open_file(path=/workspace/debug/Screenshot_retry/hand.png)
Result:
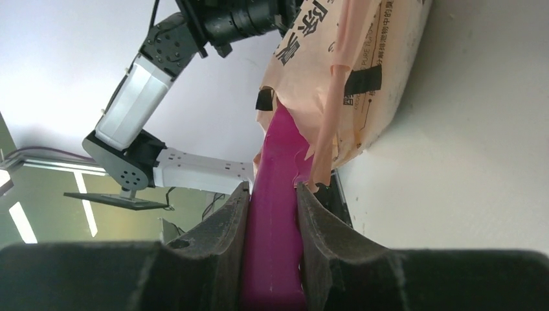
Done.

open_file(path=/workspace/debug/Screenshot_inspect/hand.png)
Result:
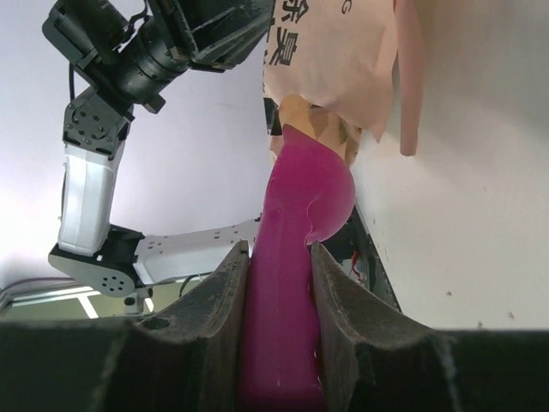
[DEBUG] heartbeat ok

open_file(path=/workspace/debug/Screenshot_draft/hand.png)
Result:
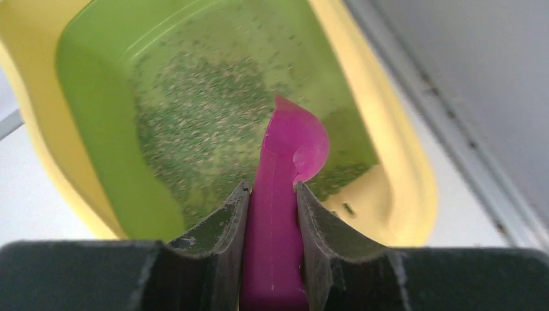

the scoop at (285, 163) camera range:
0.156 meters
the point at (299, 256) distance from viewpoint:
0.099 meters
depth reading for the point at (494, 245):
0.295 meters
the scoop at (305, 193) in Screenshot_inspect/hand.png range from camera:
0.171 meters
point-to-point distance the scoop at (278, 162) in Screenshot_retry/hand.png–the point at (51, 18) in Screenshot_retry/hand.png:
0.811 meters
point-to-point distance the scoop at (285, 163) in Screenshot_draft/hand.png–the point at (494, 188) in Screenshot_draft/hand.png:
0.272 meters
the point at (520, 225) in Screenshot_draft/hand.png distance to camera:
0.294 meters
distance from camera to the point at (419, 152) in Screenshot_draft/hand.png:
0.215 meters
